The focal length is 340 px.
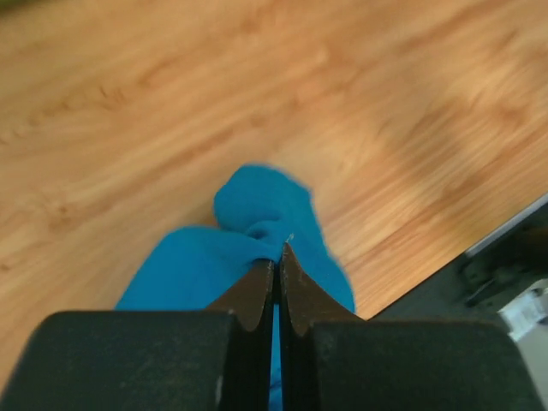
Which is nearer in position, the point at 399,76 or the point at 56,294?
the point at 56,294

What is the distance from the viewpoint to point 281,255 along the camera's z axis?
0.421 ft

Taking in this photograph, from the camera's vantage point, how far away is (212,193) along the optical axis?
36.8 cm

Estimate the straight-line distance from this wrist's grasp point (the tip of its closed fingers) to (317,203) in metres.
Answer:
0.242

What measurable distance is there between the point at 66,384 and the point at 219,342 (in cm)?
1.4

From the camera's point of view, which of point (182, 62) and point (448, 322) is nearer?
point (448, 322)

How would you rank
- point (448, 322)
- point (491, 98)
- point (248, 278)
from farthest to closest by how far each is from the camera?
1. point (491, 98)
2. point (248, 278)
3. point (448, 322)

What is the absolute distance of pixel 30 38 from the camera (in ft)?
1.135

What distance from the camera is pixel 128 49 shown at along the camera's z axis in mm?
362

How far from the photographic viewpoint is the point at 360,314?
38.6 centimetres

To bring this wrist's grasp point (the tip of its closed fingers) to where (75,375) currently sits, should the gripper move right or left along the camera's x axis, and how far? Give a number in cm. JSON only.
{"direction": "left", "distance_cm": 1.7}

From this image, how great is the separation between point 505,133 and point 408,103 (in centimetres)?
14.2

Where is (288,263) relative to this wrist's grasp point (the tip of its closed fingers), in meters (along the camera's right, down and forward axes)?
(0.004, -0.001, -0.032)

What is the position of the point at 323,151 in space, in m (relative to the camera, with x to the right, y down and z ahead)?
(0.051, -0.066, 0.391)

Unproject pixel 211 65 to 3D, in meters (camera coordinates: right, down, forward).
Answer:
(-0.078, -0.161, 0.375)

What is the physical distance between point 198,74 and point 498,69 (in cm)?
38.7

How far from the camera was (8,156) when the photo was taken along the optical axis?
336mm

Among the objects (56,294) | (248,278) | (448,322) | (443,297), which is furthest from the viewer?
(443,297)

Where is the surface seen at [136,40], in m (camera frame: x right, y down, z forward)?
(-0.157, -0.184, 0.363)

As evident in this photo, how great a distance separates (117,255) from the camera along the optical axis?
0.347 m

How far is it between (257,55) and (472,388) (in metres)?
0.407

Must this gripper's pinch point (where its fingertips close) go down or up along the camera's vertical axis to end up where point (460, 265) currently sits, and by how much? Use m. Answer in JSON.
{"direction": "down", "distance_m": 0.051}

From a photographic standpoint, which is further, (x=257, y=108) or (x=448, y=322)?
(x=257, y=108)

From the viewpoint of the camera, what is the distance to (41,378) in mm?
30

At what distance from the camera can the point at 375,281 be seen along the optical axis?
392 millimetres

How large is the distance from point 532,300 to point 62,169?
576 millimetres

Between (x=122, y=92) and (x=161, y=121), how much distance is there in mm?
51
